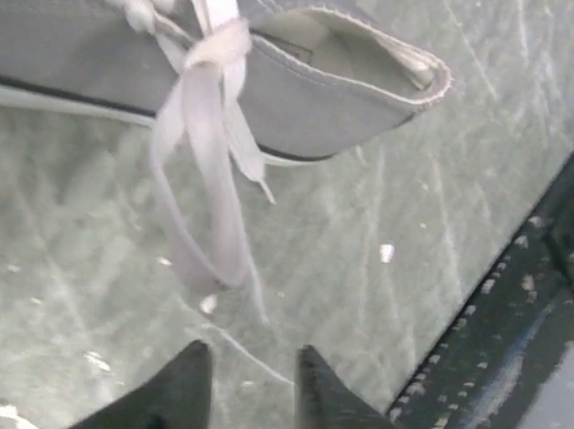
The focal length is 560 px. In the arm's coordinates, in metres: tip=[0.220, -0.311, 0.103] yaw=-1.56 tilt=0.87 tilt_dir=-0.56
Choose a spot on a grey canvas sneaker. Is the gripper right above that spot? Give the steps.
Grey canvas sneaker: pixel (241, 61)
Going straight down, the gripper lands at: (134, 291)
Offset right in the image ≈ 0.010 m
Offset up in the image ≈ 0.079 m
Image right, in the arm's axes = (cos(yaw), sin(yaw)) = (cos(-1.56), sin(-1.56)) = (0.011, -1.000)
Image up, in the arm's axes = (-sin(yaw), cos(yaw)) = (1.000, 0.011)
Move = offset right · image right + offset up · image up = 0.010 · (0.011, -1.000) + 0.079 · (1.000, 0.011) = (0.079, -0.009) m
Goal = tip + move = (0.220, -0.311) + (0.079, -0.009) = (0.299, -0.320) m
Distance to move = √(0.079² + (-0.009)²) = 0.080 m
Lined up (within 0.02 m)? 0.080 ≥ 0.02, so no
